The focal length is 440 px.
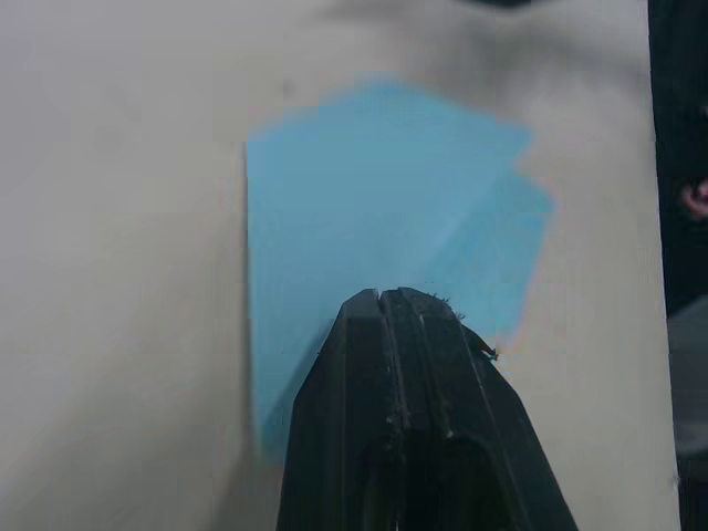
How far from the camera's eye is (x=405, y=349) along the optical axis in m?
0.066

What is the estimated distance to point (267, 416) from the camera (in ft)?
0.317

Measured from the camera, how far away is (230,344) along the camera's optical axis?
0.343 ft

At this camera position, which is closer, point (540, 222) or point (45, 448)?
point (45, 448)

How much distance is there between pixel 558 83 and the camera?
242 millimetres

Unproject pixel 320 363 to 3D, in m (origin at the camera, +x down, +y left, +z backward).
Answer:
(0.017, 0.006, -0.074)

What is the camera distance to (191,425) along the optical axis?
9.6cm

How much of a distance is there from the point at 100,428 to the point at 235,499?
1.30 inches

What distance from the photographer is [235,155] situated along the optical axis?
0.475ft

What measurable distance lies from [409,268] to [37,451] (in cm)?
9.3

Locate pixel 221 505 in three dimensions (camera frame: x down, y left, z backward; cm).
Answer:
(4.9, 2.7, -8.8)

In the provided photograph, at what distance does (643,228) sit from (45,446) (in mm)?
209

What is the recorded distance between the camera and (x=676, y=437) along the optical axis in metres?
0.122

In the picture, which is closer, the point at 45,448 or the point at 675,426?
the point at 45,448

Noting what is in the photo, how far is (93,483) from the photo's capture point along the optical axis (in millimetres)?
86

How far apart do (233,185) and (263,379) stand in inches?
2.51

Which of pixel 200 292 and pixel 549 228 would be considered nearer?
pixel 200 292

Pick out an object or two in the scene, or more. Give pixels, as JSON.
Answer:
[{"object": "sheet", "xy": [354, 210]}]
